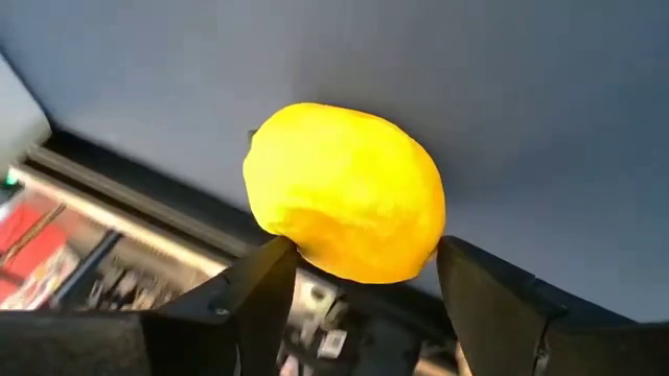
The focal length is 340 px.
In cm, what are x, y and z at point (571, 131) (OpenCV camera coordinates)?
(6.3, -1.6, 9.0)

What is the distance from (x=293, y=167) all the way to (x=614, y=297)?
0.463 feet

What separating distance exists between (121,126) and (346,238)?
0.523 feet

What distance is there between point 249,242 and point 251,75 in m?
0.118

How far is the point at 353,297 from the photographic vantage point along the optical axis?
0.641 feet

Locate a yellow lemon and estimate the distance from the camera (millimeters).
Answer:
[345,192], 94 millimeters

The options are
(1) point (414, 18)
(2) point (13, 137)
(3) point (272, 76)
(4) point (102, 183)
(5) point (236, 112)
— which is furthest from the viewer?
(4) point (102, 183)

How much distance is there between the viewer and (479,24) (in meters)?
0.078

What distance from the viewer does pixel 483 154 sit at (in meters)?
0.108

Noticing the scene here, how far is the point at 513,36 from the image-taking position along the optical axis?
0.078 m

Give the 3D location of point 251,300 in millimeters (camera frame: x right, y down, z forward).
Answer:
(-17, 21, 66)

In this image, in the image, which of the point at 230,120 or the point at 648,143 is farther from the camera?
the point at 230,120

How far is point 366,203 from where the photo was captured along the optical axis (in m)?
0.094

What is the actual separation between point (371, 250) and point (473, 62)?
0.057m

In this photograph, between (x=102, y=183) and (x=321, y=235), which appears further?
(x=102, y=183)

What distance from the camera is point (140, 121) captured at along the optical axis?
0.576ft

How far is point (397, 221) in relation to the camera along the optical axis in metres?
0.095

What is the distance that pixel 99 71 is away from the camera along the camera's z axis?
0.154 m
